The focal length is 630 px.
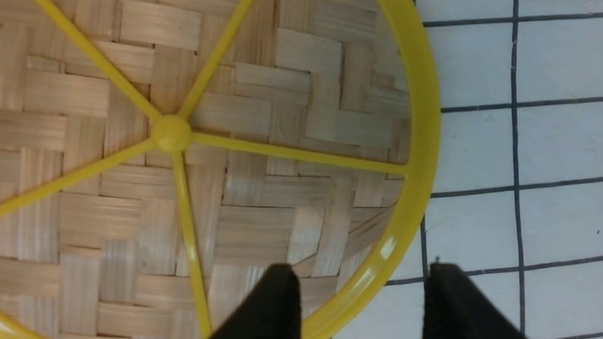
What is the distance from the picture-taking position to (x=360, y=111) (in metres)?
0.253

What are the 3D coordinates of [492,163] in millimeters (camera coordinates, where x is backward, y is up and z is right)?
(-287, 3, 88)

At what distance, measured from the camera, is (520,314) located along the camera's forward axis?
29.9 cm

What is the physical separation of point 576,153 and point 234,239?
0.167 metres

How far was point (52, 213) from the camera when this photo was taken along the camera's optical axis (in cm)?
23.9

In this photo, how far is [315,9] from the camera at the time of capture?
0.807 feet

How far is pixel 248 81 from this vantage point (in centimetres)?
23.8

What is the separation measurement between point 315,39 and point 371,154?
2.04 inches

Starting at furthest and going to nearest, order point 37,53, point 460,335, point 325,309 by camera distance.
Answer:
point 325,309 > point 37,53 > point 460,335

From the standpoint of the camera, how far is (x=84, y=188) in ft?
0.775

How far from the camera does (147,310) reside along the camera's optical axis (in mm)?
252

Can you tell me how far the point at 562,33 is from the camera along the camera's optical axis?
0.283m

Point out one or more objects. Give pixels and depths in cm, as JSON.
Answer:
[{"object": "lid", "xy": [167, 132], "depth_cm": 22.1}]

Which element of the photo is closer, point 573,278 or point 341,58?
point 341,58

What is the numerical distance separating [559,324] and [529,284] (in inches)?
1.05

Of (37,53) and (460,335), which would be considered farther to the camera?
(37,53)

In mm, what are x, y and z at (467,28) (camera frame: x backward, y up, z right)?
(-276, 63, 74)
